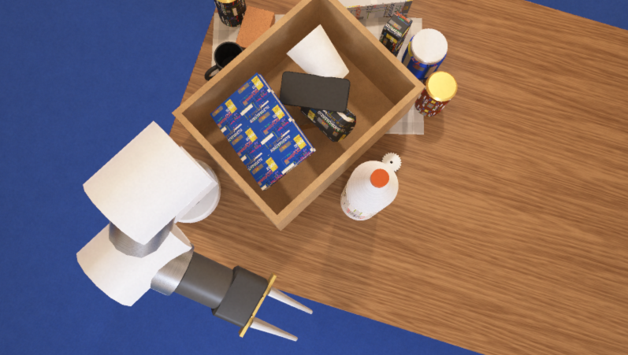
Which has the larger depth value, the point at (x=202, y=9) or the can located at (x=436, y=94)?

The point at (x=202, y=9) sits farther back.

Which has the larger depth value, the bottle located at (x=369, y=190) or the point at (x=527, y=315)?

The point at (x=527, y=315) sits farther back.

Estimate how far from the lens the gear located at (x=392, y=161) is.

1164mm.

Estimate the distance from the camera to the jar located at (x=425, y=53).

Roughly 1116mm from the viewpoint.

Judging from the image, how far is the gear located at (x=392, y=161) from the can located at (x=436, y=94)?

Best guess: 179mm.

